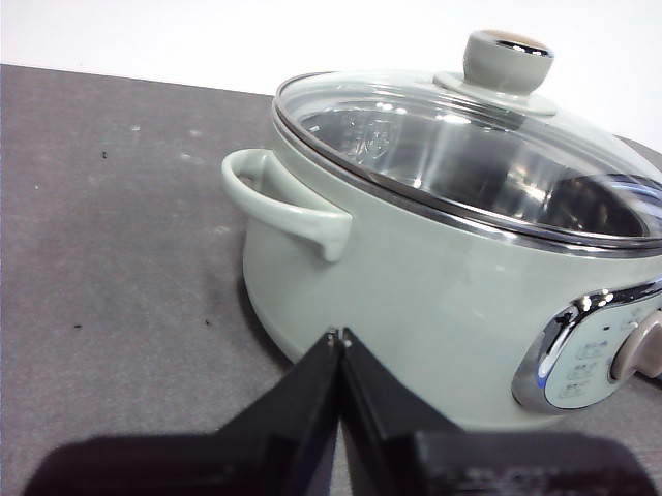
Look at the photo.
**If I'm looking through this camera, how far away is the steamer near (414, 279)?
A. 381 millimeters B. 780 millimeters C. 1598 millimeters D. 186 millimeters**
D

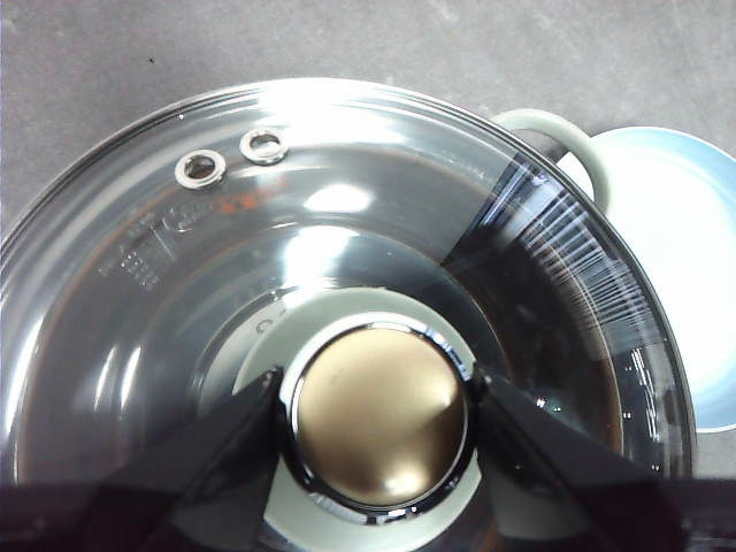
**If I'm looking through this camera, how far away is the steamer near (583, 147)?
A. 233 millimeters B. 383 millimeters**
A

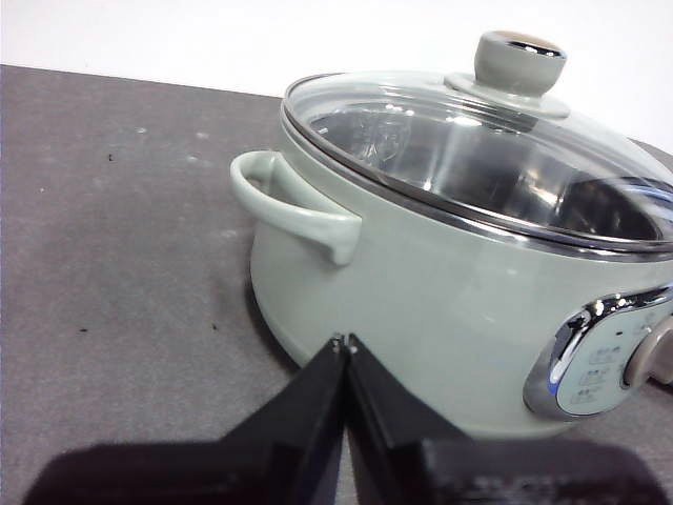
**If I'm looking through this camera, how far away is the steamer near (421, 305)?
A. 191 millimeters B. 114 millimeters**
A

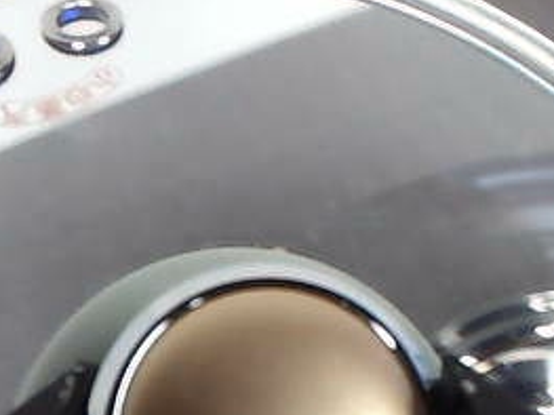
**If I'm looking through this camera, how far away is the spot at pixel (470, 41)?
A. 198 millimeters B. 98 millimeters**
A

